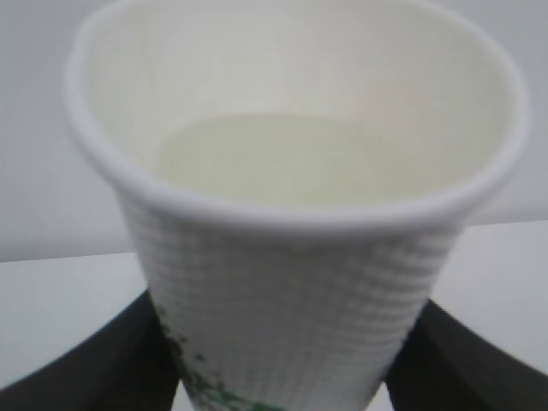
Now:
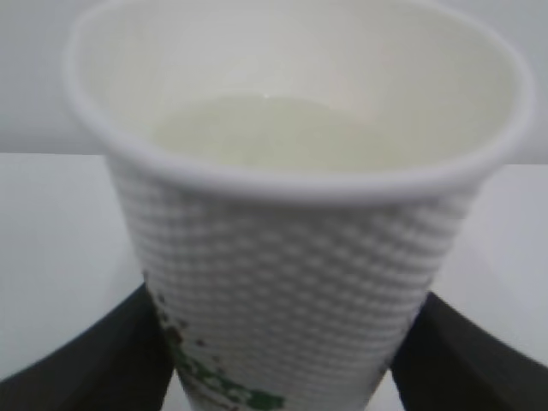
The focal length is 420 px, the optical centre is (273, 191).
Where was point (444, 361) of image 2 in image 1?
on the gripper
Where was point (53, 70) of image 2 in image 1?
[47, 206]
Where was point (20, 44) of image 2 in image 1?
[23, 193]
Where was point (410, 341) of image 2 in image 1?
on the gripper
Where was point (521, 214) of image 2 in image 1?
hidden
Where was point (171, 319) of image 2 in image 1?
on the gripper
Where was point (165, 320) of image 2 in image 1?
on the gripper
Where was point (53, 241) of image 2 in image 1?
[62, 334]
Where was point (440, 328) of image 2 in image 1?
on the gripper
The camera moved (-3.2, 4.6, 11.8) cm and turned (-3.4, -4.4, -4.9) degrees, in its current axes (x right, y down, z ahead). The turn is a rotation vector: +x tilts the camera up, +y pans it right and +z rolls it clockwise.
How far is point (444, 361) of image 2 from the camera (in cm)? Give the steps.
Same point in image 1: it moves with the camera, so can't triangulate
Estimated depth ~ 8.2 cm
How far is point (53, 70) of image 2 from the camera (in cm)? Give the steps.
Same point in image 1: (47, 206)
Lens distortion: small
With the camera's turn undone = (47, 206) rotated by (3.4, 4.4, 4.9) degrees = (87, 164)
Parallax in y = 164 - 70 = 94 px
Pixels from centre = 164 - 191 = -27 px
Depth = (focal length * move down - pixels from centre * move ahead) / parallax = (420 * 4.6 - (-27) * 11.8) / 94 = (1932 - (-318.6)) / 94 = 2250.6 / 94 = 23.9 cm
